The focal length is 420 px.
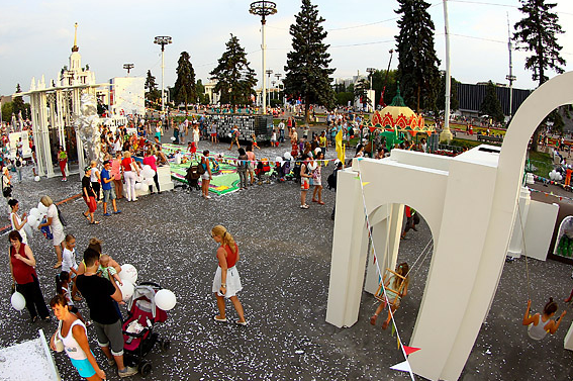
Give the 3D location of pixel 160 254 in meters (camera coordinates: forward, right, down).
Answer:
(9.09, -2.79, 1.40)

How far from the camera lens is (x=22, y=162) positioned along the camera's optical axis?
20.5m

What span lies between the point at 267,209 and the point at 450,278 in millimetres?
7731

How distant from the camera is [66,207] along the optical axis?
41.2 ft

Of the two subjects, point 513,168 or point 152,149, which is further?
point 152,149

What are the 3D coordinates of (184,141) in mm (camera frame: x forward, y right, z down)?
(27690, -6892, -3267)

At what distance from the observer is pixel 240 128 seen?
81.7ft

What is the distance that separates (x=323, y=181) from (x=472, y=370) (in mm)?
10903

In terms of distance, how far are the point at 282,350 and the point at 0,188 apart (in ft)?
49.5

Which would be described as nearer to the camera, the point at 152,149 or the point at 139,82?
the point at 152,149

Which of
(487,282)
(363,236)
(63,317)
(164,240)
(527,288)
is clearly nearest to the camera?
(63,317)

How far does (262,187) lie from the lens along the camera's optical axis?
14943 mm

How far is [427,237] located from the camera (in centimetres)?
1073

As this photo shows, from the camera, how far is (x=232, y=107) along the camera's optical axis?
4902 centimetres

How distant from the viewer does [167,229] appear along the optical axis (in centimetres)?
1062

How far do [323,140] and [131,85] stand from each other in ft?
105

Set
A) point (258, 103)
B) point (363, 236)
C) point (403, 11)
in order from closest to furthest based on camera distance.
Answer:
1. point (363, 236)
2. point (403, 11)
3. point (258, 103)

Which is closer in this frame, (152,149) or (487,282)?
(487,282)

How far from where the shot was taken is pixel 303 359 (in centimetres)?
580

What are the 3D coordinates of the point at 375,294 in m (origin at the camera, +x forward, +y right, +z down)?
(7.36, 1.52, 1.79)

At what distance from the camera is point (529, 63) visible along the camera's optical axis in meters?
26.4

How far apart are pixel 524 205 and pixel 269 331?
6.64m

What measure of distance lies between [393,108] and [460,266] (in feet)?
52.5
